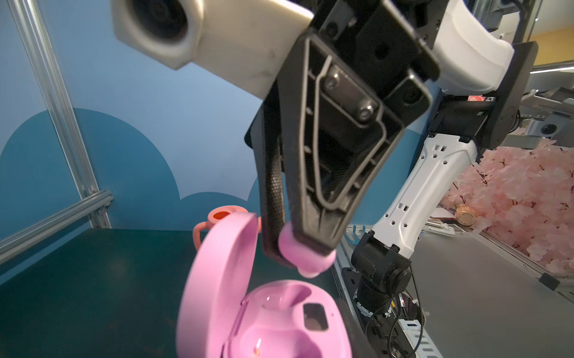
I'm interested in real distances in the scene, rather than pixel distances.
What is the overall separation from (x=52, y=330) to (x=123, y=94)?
1.516ft

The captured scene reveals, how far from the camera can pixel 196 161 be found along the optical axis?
0.552 m

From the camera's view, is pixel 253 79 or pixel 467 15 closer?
pixel 253 79

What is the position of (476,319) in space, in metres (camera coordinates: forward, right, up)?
(0.398, 0.386, -0.231)

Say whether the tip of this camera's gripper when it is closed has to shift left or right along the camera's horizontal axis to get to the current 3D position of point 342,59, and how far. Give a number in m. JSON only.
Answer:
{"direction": "right", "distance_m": 0.026}

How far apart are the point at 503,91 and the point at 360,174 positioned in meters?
0.328

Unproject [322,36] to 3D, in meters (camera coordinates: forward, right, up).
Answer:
(0.085, 0.017, 0.063)

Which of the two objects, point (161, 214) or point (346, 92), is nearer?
point (346, 92)

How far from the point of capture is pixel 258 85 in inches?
4.32

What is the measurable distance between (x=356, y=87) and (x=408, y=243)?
0.321m

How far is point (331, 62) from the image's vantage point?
84 millimetres

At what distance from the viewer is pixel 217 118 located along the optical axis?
516 millimetres

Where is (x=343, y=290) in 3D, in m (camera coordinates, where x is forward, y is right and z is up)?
(0.425, 0.128, -0.190)

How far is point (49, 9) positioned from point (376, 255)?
79.9 cm

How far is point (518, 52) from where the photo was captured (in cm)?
25.6

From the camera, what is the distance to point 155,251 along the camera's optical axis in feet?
1.646

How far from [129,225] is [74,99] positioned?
33.0cm

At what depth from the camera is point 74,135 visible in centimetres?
50.4

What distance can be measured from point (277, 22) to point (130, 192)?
0.652 m

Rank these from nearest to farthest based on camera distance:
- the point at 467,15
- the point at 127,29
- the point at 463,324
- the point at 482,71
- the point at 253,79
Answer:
the point at 127,29 → the point at 253,79 → the point at 467,15 → the point at 482,71 → the point at 463,324

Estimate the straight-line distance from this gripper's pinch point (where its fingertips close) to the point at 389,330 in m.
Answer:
0.357

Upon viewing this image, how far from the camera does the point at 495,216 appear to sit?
0.670 metres

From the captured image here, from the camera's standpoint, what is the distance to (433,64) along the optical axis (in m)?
0.090

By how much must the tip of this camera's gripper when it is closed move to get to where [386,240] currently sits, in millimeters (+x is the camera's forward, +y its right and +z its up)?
(249, 178, -23)

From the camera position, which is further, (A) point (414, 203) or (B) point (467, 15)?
(A) point (414, 203)

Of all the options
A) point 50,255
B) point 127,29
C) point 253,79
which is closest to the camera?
point 127,29

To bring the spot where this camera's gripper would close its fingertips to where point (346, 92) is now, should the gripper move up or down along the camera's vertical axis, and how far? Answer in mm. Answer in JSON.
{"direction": "up", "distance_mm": 92}
